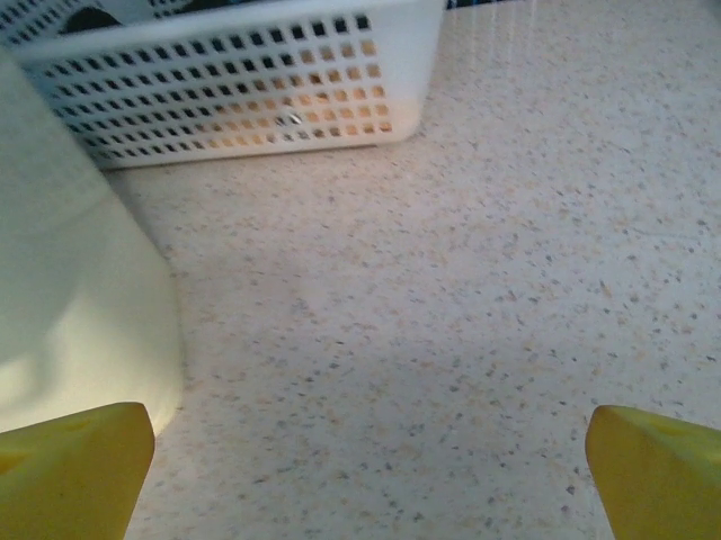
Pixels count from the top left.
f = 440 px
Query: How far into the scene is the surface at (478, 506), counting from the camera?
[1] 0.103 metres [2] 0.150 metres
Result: [2] 0.150 metres
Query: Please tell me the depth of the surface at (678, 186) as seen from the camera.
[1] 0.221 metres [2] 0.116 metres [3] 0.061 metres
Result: [1] 0.221 metres
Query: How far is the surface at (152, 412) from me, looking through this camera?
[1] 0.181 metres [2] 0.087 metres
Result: [1] 0.181 metres
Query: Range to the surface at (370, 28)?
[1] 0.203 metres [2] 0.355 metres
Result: [1] 0.203 metres
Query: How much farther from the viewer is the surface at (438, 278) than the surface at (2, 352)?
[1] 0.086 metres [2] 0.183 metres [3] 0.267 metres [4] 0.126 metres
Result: [1] 0.086 metres
